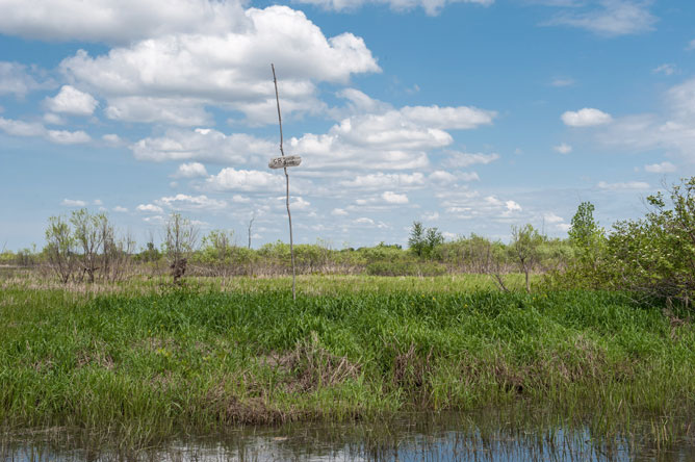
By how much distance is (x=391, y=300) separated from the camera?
1238 centimetres

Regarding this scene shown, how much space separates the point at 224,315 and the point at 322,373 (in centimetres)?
409

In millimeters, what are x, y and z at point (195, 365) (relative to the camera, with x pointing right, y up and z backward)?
(-2381, -2105, -7938)

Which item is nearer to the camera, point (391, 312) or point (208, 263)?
point (391, 312)

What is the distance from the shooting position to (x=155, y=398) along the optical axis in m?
6.68

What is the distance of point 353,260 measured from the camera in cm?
4178

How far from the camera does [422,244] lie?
178 feet

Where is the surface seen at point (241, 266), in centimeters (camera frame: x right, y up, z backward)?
(-694, -236, -3338)

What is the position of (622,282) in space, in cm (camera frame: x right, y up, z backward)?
(754, -141, -1392)

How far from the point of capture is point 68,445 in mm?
5871

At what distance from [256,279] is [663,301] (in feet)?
61.6

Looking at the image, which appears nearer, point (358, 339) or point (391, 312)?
point (358, 339)

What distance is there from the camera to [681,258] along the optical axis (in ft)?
39.5

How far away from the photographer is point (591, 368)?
8.36 metres

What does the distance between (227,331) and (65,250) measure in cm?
1703

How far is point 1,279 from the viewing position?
24.1m

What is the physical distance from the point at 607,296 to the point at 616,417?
7.58 m

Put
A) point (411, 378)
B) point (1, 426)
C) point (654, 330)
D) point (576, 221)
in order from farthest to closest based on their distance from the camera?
point (576, 221) → point (654, 330) → point (411, 378) → point (1, 426)

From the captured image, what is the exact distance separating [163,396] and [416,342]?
414 centimetres

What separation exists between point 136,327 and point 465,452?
23.1 feet

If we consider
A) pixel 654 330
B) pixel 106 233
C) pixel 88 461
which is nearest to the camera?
pixel 88 461

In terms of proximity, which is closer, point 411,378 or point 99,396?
point 99,396

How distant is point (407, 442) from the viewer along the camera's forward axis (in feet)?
19.2
